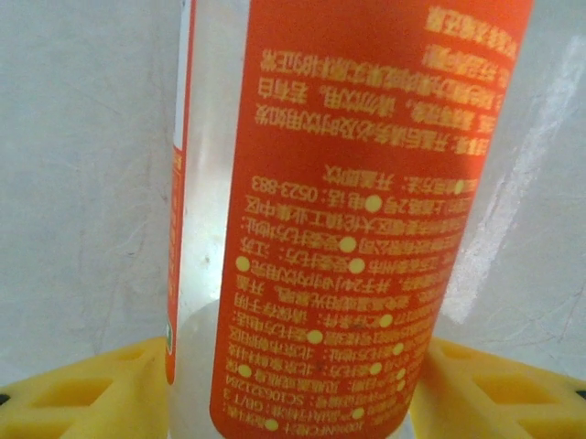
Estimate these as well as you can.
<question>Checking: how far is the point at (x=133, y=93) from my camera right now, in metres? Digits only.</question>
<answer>0.114</answer>
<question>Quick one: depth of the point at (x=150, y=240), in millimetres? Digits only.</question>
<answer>124</answer>
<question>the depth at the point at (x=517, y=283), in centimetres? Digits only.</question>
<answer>10.8</answer>
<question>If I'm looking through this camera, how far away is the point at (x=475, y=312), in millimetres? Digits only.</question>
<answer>112</answer>
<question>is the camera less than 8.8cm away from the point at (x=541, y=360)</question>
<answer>No.</answer>
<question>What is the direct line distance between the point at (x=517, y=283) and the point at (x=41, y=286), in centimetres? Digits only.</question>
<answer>16.6</answer>
